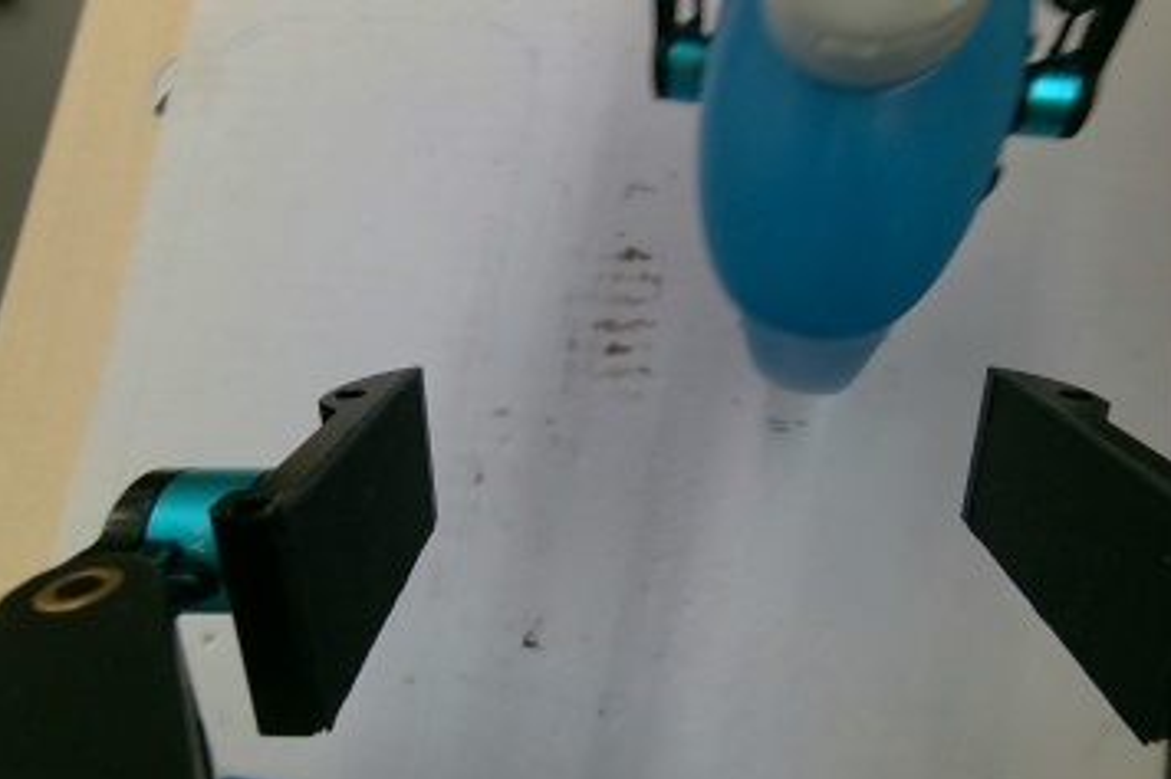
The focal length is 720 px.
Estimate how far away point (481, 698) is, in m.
0.312
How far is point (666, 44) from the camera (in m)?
0.160
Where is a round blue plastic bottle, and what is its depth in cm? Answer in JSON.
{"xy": [843, 169], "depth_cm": 11.4}
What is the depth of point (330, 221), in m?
0.360
